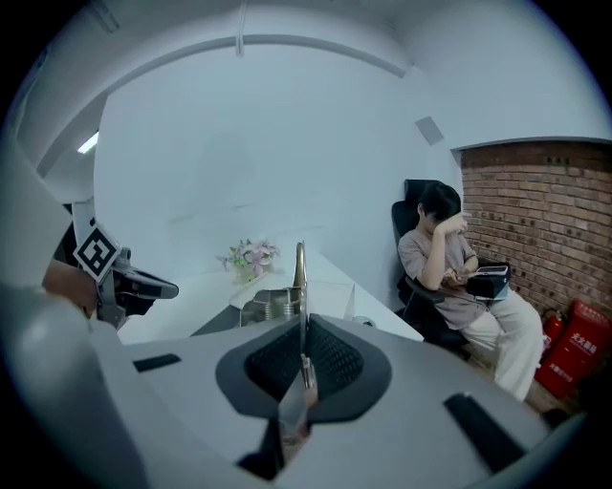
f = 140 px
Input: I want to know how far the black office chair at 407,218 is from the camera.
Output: 80.5 centimeters
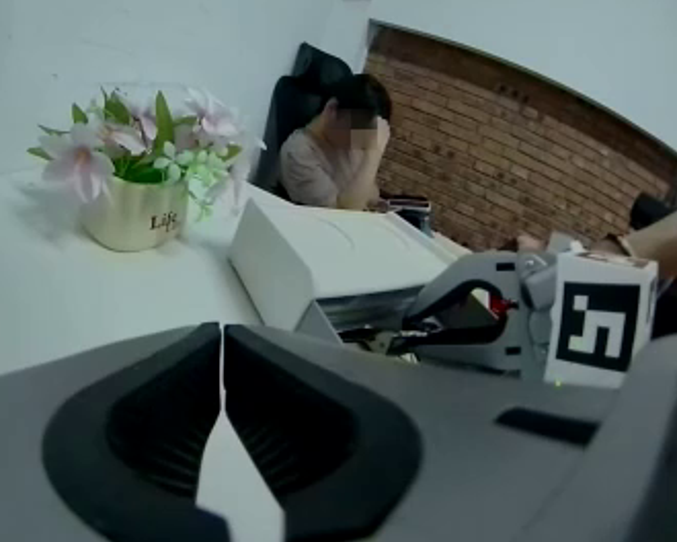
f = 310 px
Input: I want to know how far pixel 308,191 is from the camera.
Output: 96.5 centimeters
